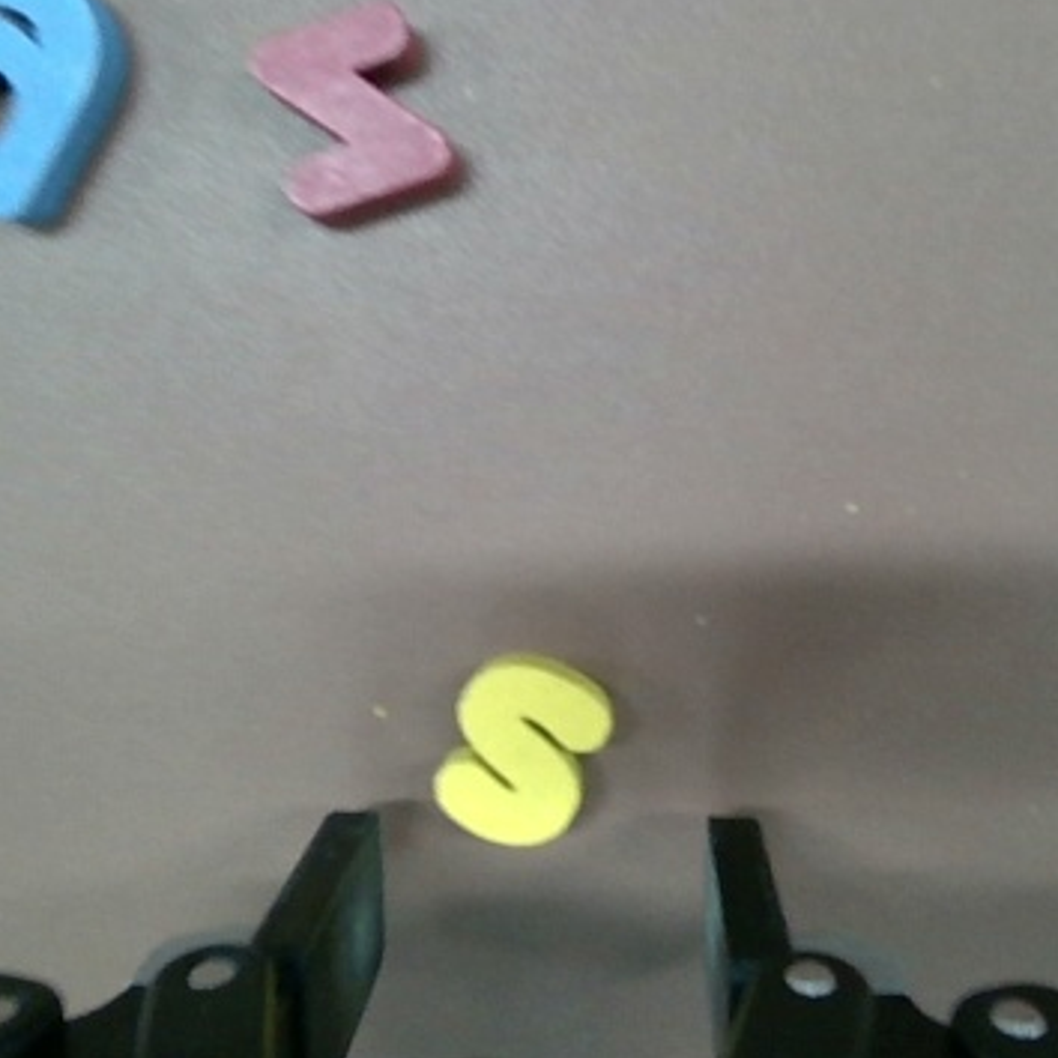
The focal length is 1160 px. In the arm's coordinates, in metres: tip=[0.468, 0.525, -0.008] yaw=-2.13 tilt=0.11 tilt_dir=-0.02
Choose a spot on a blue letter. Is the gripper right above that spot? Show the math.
Blue letter: at (4, 79)
Spot straight below the gripper: (548, 874)
Error right in the picture ≈ -0.075 m
Error up in the picture ≈ 0.115 m
Picture right, in the arm's axes = (cos(yaw), sin(yaw)) = (cos(-2.13), sin(-2.13)) = (-0.531, -0.848)
Picture up, in the arm's axes = (-sin(yaw), cos(yaw)) = (0.848, -0.531)
Move = error right * picture right + error up * picture up = -0.075 * (-0.531, -0.848) + 0.115 * (0.848, -0.531) = (0.137, 0.003) m
Goal = tip + move = (0.468, 0.525) + (0.137, 0.003) = (0.605, 0.528) m
Distance to move = sqrt(0.137^2 + 0.003^2) = 0.137 m
Lined up (within 0.02 m)? 0.137 >= 0.02, so no
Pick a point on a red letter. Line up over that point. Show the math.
Red letter: at (354, 109)
Spot straight below the gripper: (548, 874)
Error right in the picture ≈ -0.024 m
Error up in the picture ≈ 0.108 m
Picture right, in the arm's axes = (cos(yaw), sin(yaw)) = (cos(-2.13), sin(-2.13)) = (-0.531, -0.848)
Picture up, in the arm's axes = (-sin(yaw), cos(yaw)) = (0.848, -0.531)
Move = error right * picture right + error up * picture up = -0.024 * (-0.531, -0.848) + 0.108 * (0.848, -0.531) = (0.104, -0.037) m
Goal = tip + move = (0.468, 0.525) + (0.104, -0.037) = (0.572, 0.488) m
Distance to move = sqrt(0.104^2 + (-0.037)^2) = 0.110 m
Lined up before the move (within 0.02 m)? 0.110 >= 0.02, so no
